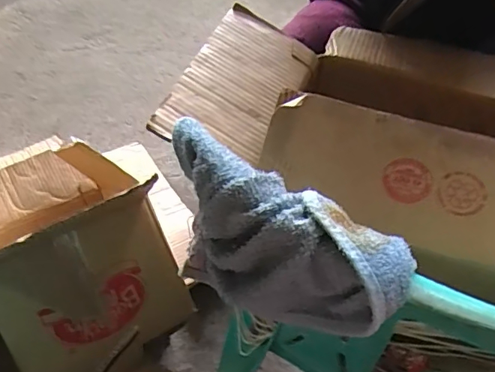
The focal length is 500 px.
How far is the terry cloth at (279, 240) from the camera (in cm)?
33.5
